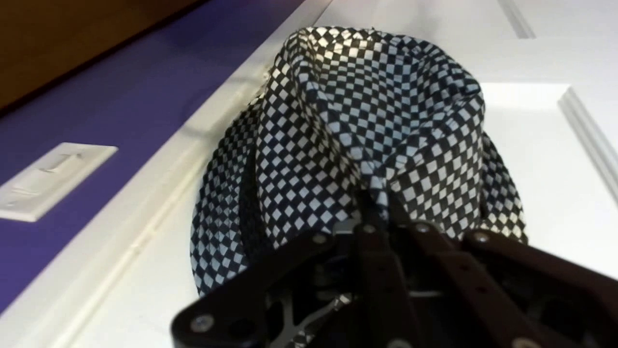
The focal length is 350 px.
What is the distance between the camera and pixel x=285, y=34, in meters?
0.677
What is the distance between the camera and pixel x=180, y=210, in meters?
0.345
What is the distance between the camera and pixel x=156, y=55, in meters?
0.706
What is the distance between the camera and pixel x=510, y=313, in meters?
0.078
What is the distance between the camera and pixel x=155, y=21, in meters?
0.813
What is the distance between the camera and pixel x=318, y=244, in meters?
0.117
